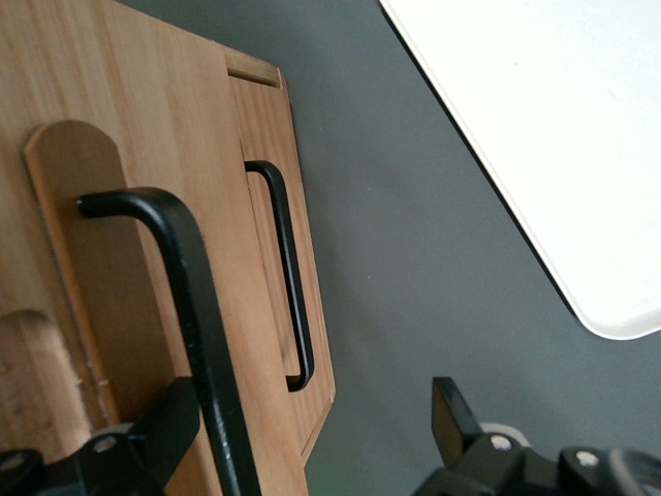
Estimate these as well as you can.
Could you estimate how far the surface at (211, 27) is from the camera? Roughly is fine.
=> 15 in.
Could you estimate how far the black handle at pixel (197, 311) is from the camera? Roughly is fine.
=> 5 in.
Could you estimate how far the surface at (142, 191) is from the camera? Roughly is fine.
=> 5 in.
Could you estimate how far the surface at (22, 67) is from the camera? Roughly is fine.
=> 5 in.
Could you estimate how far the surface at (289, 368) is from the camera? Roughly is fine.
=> 12 in.
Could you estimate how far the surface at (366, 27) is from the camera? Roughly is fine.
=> 13 in.
